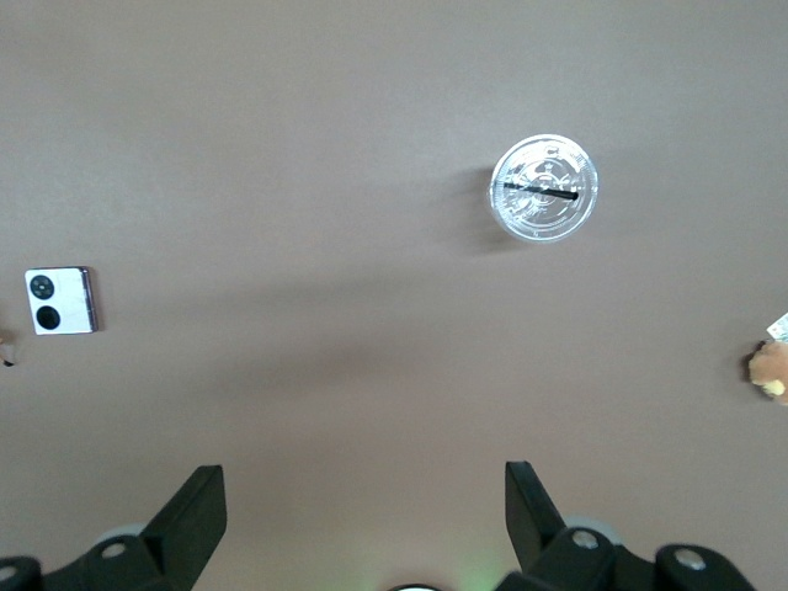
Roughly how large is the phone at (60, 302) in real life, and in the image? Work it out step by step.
Actual size ≈ 8.6 cm
Endpoints: (56, 268), (65, 334)
Apparent size = √((65 - 56)² + (334 - 268)²) = 67 px
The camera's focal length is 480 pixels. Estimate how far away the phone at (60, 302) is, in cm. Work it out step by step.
Depth = focal length × actual size / apparent size = 480 × 8.6 / 67 = 61.6 cm
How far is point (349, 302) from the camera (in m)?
0.606
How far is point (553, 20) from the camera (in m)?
0.532
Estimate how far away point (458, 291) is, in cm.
59.7
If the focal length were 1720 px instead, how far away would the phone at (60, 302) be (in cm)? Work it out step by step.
Depth = focal length × actual size / apparent size = 1720 × 8.6 / 67 = 220.8 cm
